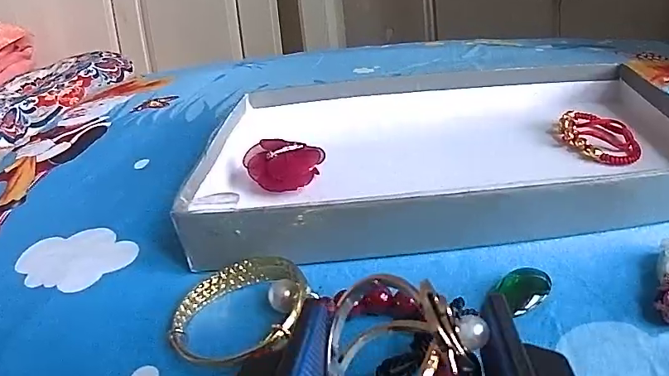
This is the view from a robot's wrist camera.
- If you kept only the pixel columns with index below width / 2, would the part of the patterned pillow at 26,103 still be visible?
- Yes
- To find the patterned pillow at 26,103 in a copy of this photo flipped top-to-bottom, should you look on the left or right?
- Left
